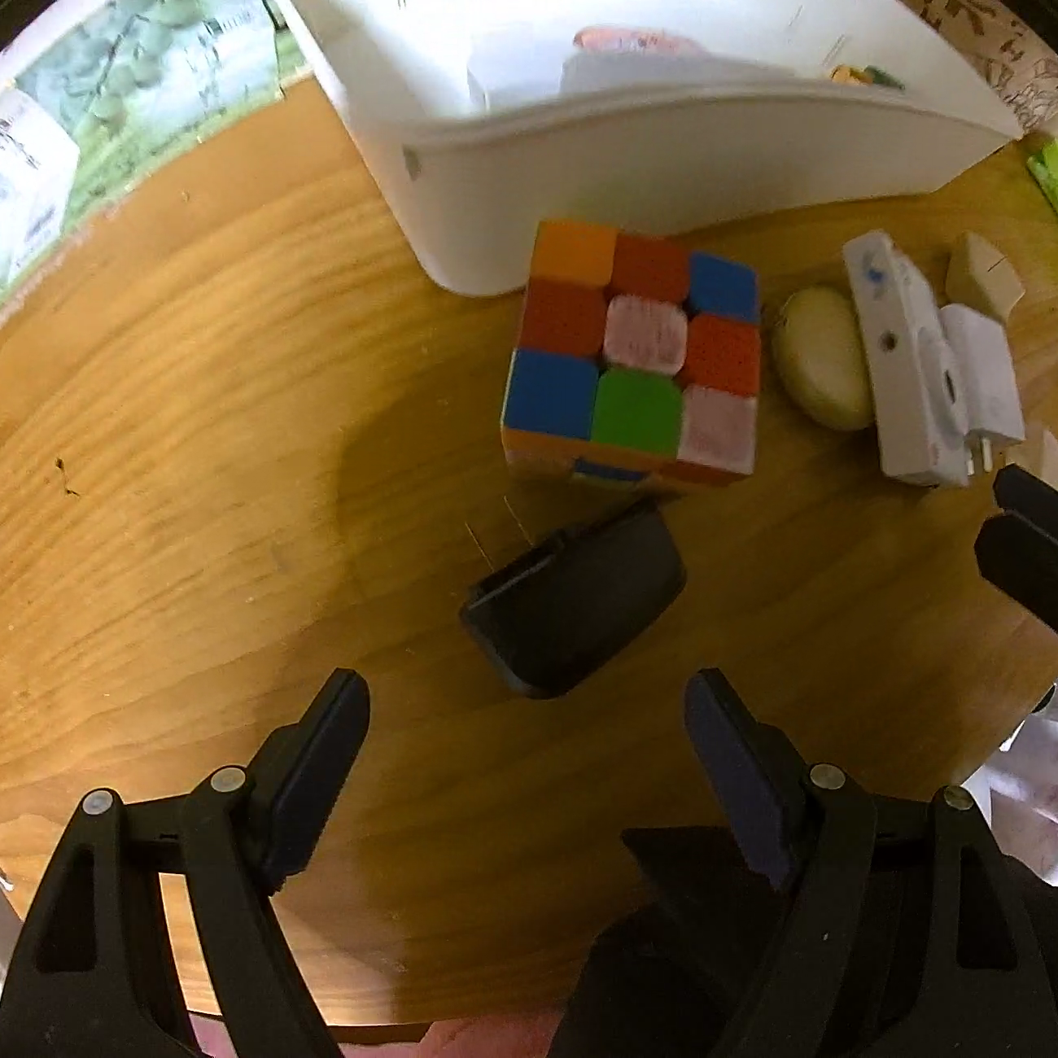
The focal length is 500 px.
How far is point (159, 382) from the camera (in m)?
0.159
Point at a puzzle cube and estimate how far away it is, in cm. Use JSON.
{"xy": [633, 359], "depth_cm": 10.4}
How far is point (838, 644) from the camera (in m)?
0.170
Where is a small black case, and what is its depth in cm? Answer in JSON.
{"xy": [575, 606], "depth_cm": 13.7}
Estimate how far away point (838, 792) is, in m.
0.065
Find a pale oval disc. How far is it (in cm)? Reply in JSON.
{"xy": [818, 359], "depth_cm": 15.0}
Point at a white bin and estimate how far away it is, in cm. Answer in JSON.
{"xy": [684, 164], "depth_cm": 10.5}
